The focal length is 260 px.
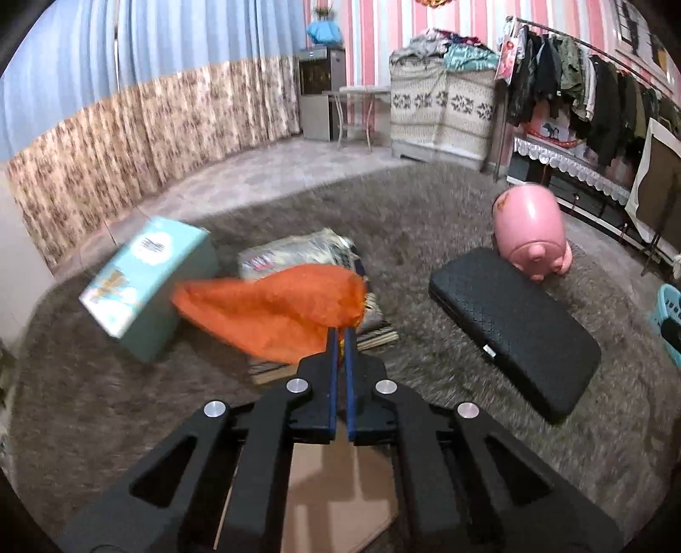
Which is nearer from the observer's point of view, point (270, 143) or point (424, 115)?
point (424, 115)

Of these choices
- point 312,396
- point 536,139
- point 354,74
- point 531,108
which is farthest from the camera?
point 354,74

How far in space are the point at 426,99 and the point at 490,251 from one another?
1822mm

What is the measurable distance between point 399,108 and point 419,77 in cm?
31.3

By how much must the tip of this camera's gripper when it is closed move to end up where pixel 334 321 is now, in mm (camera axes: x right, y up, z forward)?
(-2, 11, -9)

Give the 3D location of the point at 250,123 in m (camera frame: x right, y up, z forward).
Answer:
(-0.853, 1.400, 2.122)

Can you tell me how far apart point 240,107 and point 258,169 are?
0.779 metres

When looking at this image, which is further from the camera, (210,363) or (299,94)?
(299,94)

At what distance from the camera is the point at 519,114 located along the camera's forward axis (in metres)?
1.131

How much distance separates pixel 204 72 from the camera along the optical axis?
4.856 feet

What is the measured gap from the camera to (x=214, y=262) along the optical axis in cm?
20.0

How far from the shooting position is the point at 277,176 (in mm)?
1724

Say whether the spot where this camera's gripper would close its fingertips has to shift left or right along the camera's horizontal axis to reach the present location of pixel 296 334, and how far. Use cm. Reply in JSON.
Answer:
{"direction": "left", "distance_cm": 2.1}

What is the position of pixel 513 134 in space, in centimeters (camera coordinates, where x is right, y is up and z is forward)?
(126.2, 99.2, 141.4)

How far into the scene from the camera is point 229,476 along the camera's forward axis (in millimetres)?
50

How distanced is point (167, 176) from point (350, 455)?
230.7 cm

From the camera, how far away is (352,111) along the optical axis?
7.187 feet

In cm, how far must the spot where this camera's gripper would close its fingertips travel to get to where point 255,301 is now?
4.9

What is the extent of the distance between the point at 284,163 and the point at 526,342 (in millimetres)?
2052

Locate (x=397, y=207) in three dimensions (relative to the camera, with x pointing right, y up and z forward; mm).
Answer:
(63, 69, 277)

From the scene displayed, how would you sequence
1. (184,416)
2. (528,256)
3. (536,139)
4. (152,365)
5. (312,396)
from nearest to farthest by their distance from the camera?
(312,396) → (184,416) → (152,365) → (528,256) → (536,139)

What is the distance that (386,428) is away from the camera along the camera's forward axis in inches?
2.46

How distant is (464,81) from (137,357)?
78.06 inches

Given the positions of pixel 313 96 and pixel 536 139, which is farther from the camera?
pixel 313 96

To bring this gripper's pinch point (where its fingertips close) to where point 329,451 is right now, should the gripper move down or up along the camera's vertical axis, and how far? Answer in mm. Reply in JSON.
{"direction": "down", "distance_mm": 62}

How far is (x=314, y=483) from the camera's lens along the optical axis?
0.102 m

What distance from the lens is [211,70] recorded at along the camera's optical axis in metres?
1.518
